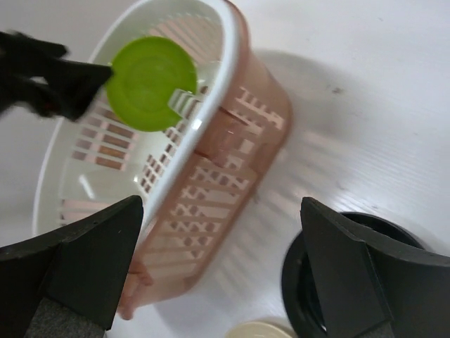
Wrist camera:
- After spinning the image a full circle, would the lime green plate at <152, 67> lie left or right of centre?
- left
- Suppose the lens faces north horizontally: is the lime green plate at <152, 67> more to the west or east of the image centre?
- west
